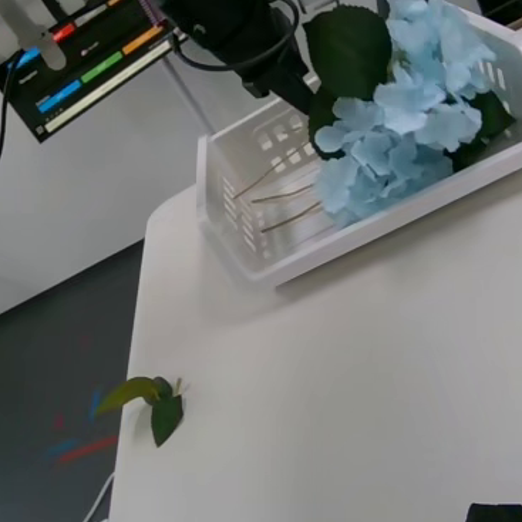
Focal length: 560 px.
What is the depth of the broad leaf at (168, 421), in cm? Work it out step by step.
Actual size ≈ 2.9 cm
Edges: (151, 421), (179, 421)
Apparent size = 179 - 151 = 28 px
Depth = focal length · actual size / apparent size = 560 · 2.9 / 28 = 58.0 cm
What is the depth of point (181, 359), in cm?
63.9
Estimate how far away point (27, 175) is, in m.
2.574
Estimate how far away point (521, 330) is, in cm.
42.8
